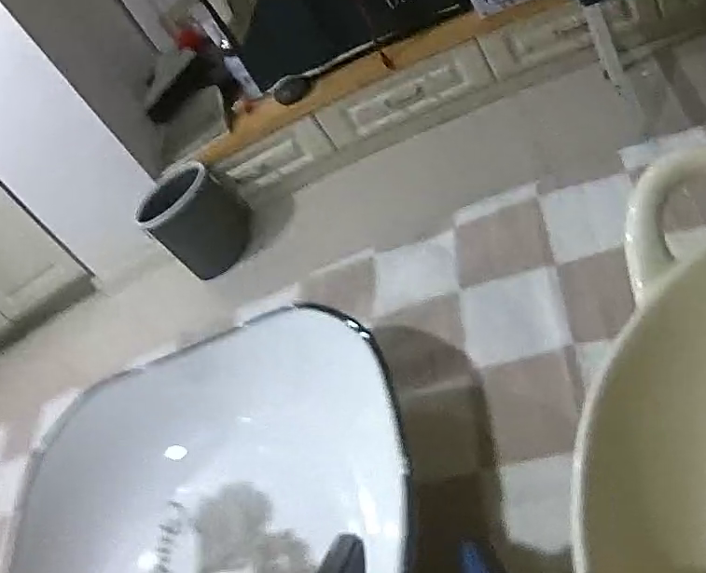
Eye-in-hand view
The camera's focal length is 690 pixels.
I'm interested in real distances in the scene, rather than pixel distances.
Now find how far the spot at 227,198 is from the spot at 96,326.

~66.3 cm

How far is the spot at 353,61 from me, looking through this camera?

Depth: 186.9 cm.

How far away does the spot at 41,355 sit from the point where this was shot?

Maybe 228.9 cm.

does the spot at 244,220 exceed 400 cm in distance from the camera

no

